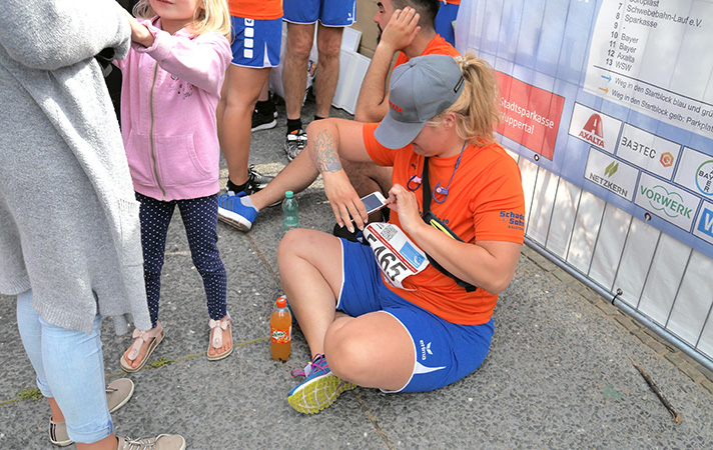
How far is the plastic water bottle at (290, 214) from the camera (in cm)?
377.1
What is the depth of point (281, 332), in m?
2.639
